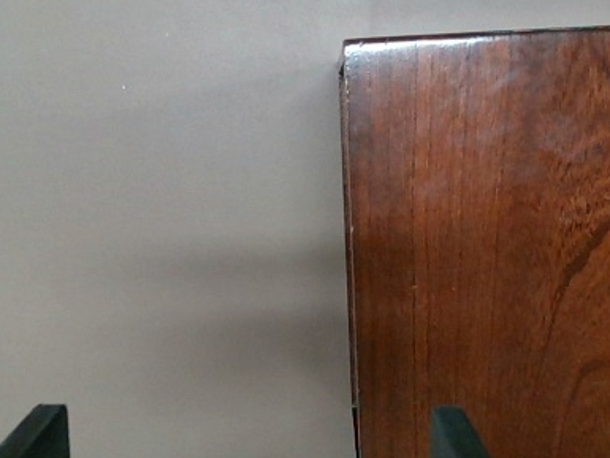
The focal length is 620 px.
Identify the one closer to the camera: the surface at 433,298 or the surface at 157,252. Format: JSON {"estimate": "surface at 433,298"}
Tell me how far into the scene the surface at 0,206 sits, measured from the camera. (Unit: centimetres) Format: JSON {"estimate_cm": 59.5}
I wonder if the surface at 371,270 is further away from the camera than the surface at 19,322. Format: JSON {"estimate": false}
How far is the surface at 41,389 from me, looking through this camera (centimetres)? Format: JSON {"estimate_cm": 63.0}
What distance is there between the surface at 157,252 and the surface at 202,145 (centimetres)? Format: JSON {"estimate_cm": 11.5}
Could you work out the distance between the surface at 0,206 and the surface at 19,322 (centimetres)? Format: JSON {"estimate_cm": 11.9}
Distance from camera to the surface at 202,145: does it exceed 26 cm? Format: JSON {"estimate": true}
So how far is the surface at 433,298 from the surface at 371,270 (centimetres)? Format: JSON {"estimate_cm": 4.2}
